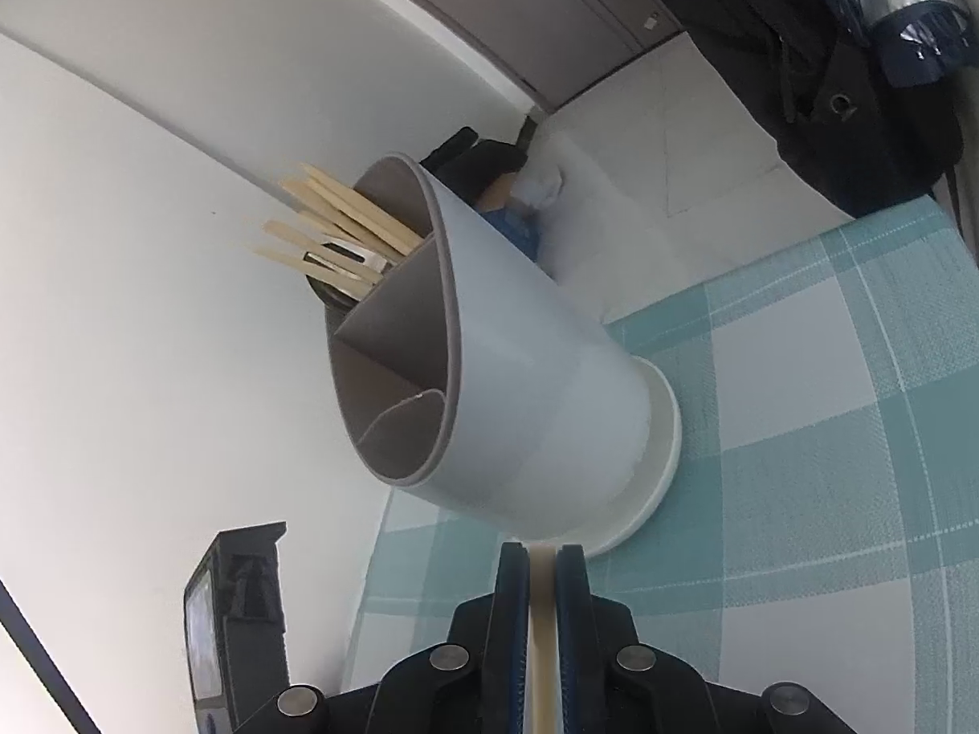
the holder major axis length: 6.1 inches
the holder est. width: 4.1 inches
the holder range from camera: 6.7 inches
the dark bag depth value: 7.9 inches
